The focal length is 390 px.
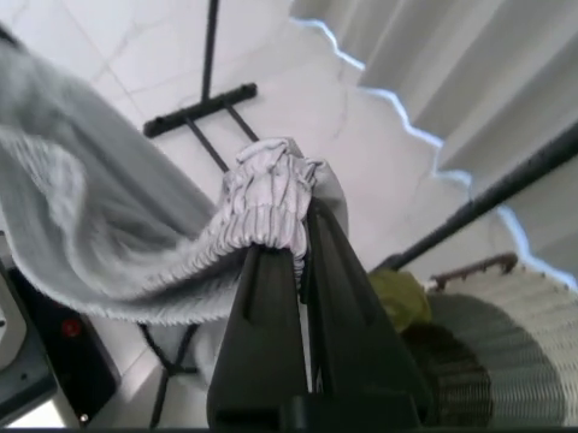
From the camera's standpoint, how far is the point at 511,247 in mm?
1285

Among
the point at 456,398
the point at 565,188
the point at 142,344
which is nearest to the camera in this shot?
the point at 142,344

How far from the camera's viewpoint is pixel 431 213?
1.274 meters

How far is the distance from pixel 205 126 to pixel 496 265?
904 mm

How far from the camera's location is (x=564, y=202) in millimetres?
1142

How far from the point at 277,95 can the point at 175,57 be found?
0.376m

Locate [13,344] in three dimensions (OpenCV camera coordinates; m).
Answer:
(-0.296, 0.138, 0.393)

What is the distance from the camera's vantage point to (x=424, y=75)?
1300 millimetres

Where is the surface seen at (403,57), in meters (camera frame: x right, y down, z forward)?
(0.380, -0.530, 1.317)

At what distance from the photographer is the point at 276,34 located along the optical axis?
147.9 centimetres

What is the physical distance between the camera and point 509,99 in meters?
1.077

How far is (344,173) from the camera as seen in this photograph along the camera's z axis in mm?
1255

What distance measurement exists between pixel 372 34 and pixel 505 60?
467 millimetres

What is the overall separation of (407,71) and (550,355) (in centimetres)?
95.8

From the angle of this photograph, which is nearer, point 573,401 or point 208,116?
point 573,401

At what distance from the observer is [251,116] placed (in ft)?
4.159

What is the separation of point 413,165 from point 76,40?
1.200 m

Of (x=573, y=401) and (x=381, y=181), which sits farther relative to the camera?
(x=381, y=181)

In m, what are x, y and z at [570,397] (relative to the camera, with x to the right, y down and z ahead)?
(0.514, 0.332, 0.740)

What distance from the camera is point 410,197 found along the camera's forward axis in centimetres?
127.9

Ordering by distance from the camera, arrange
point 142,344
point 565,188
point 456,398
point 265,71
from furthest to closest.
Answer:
point 265,71
point 565,188
point 456,398
point 142,344

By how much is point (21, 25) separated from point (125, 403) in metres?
1.250

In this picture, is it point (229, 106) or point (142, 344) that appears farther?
point (229, 106)
